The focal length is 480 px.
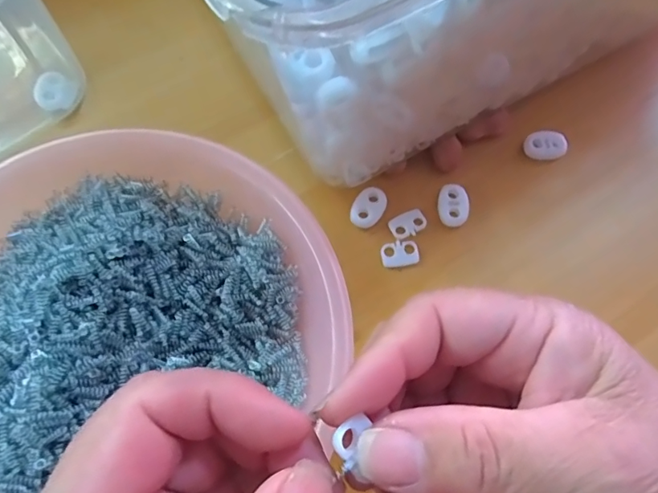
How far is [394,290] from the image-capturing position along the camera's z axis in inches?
9.09

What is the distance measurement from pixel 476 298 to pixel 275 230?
11.1 cm

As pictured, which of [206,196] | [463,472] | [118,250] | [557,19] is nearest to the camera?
[463,472]

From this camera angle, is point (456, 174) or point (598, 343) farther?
point (456, 174)

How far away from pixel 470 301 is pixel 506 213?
0.131m

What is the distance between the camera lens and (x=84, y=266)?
0.203 meters

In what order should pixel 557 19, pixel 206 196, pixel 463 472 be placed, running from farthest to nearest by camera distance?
pixel 206 196
pixel 557 19
pixel 463 472

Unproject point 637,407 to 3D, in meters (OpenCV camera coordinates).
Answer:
(0.078, 0.041, 0.117)

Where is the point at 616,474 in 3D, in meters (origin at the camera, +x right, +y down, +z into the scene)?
(0.066, 0.053, 0.107)

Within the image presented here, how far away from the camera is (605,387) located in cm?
12.0

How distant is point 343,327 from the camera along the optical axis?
0.194 meters

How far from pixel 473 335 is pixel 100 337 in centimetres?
14.9

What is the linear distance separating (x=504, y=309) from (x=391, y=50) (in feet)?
0.277

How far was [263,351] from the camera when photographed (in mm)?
214

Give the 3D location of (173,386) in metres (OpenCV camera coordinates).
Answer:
(-0.036, 0.032, 0.115)

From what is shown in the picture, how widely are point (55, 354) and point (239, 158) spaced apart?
106mm

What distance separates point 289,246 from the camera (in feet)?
0.712

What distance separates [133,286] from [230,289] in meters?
0.039

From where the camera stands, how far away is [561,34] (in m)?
0.199

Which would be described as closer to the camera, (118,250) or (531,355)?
(531,355)

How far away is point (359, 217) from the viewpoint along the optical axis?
0.240m

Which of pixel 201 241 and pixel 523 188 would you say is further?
pixel 523 188

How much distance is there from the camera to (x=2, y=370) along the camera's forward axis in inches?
7.69
